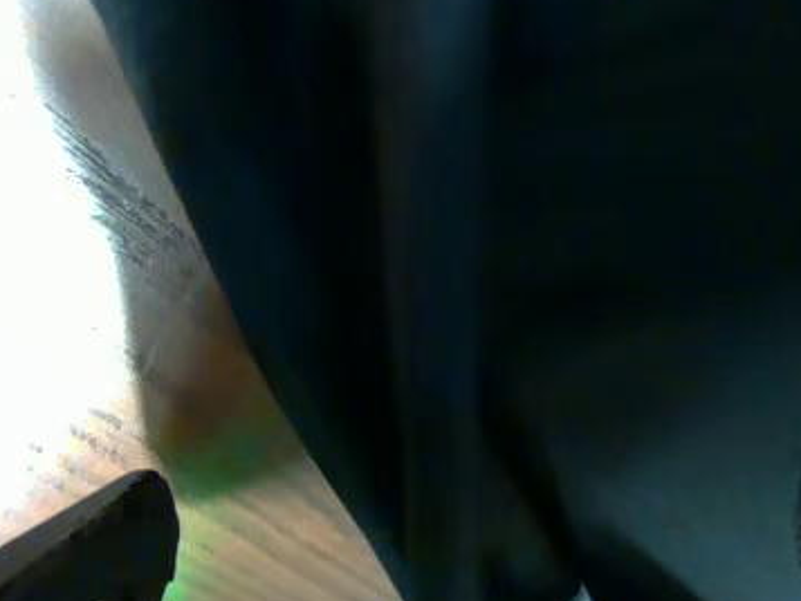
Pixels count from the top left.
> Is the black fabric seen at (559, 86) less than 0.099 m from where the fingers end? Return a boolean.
true
